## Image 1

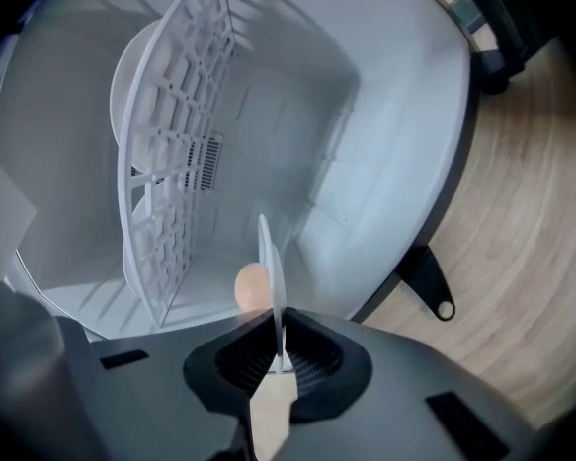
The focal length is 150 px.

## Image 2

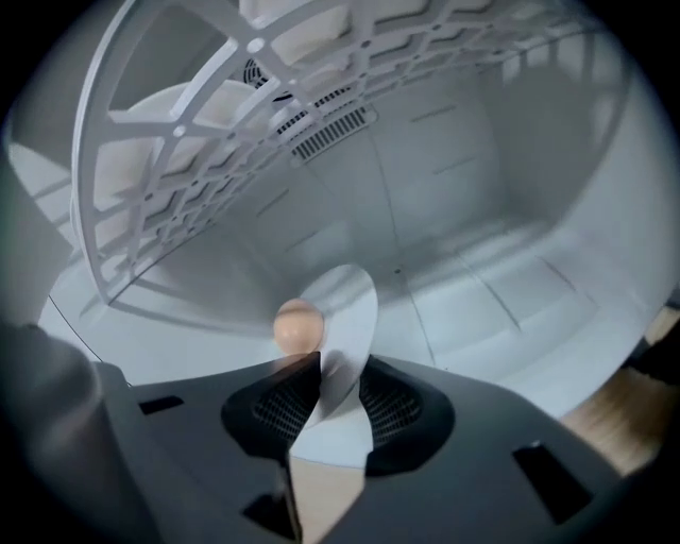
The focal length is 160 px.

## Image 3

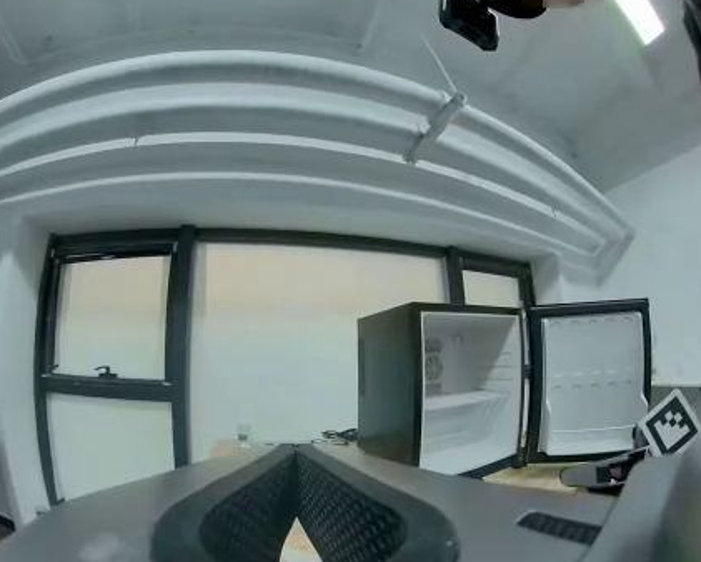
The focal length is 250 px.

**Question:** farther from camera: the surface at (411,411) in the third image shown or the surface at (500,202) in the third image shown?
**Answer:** The surface at (500,202) in the third image shown

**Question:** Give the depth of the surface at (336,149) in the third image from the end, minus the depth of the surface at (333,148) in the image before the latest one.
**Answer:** 28 mm

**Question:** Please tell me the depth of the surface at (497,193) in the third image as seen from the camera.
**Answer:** 1529 mm

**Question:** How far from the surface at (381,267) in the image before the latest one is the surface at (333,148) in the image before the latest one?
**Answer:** 146 mm

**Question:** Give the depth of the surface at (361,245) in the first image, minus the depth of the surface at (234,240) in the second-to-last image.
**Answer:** -88 mm

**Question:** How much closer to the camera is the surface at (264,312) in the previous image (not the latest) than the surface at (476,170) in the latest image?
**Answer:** 1086 mm

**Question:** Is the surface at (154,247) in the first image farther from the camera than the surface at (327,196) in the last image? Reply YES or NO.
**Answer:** NO

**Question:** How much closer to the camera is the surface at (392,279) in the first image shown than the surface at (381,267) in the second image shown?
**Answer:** 105 mm

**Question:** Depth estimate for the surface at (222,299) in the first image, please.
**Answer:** 213 mm

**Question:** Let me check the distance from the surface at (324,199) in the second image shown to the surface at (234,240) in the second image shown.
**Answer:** 134 mm

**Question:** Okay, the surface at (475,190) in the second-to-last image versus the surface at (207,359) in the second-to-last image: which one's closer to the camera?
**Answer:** The surface at (207,359) in the second-to-last image

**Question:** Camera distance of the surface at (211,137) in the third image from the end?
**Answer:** 197 mm

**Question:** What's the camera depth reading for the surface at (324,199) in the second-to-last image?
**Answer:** 172 mm

